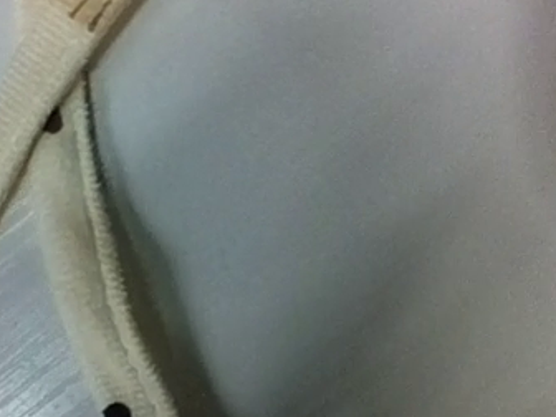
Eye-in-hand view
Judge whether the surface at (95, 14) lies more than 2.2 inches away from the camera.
Yes.
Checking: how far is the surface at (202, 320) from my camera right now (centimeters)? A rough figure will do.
10 centimeters.
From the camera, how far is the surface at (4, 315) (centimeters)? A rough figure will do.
9 centimeters.
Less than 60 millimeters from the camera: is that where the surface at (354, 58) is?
No.
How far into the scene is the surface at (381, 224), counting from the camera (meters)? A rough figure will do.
0.10 meters.
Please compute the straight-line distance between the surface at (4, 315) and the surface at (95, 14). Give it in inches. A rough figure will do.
2 inches.
